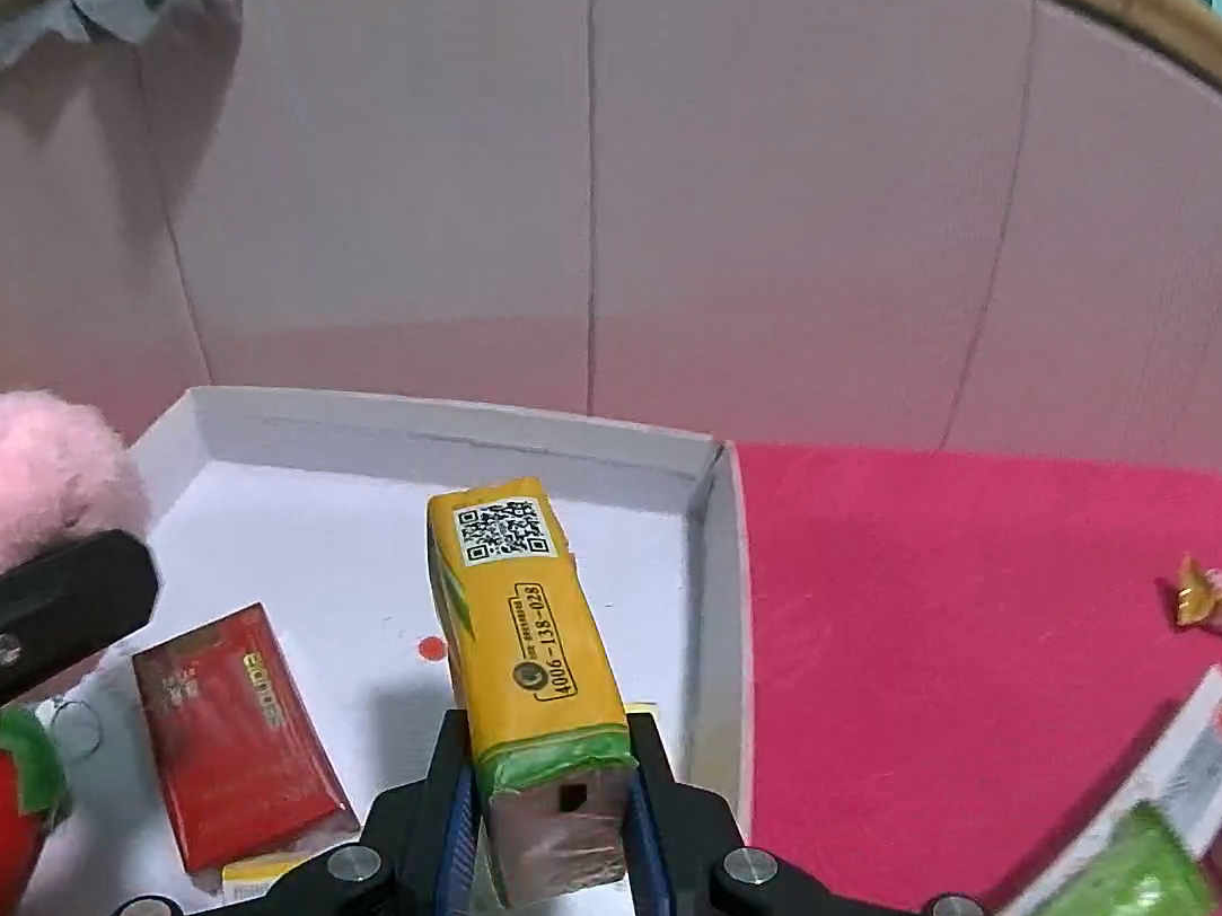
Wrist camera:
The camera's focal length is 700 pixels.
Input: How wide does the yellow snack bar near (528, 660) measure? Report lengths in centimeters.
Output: 2.4
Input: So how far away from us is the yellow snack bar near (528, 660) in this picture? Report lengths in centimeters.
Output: 10.9
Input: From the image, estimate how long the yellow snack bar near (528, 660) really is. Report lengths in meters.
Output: 0.081
